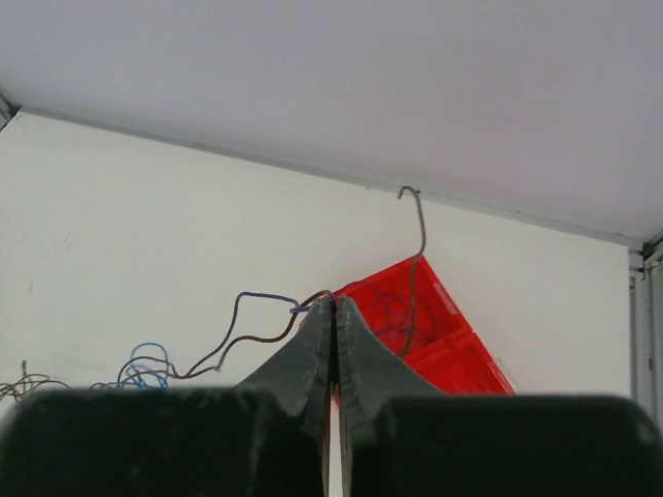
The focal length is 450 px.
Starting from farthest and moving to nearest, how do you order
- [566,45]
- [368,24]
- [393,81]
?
[393,81], [368,24], [566,45]

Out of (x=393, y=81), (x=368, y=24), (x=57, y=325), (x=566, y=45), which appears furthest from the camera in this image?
(x=57, y=325)

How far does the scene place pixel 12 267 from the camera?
68.5 cm

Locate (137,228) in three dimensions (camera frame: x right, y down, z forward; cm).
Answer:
(-31.1, -3.3, 71.4)

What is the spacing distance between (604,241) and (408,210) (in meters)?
0.297

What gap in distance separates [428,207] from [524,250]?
0.158 meters

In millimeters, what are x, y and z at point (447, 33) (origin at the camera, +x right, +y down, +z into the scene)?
(128, -239, 493)

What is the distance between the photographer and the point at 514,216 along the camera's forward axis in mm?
693

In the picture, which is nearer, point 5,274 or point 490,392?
point 490,392

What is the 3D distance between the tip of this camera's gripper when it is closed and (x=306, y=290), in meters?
0.498

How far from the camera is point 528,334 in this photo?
59.5cm

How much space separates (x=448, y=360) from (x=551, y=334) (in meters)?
0.173

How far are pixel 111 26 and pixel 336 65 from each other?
33.1 centimetres

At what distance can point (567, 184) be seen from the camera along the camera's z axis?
2.058 ft

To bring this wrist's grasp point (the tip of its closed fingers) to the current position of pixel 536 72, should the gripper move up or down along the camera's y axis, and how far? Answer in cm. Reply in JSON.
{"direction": "up", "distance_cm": 21.8}

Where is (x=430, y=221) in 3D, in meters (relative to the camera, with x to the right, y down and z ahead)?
(0.154, -0.043, 0.694)

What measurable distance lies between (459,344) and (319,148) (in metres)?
0.380

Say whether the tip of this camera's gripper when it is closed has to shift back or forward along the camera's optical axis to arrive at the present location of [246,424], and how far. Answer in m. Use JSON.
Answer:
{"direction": "back", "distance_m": 0.118}

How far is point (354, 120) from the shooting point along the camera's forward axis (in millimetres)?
646

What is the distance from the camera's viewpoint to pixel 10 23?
0.684 m

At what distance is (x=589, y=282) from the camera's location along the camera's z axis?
63.0cm

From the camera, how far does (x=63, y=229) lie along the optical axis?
718 mm

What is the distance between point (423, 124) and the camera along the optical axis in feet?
2.014

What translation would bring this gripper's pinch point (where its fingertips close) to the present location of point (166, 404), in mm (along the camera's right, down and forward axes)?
(-12, -7, -117)

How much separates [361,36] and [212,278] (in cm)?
38.7

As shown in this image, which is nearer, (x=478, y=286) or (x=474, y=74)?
(x=474, y=74)

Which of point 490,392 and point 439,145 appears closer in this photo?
point 490,392
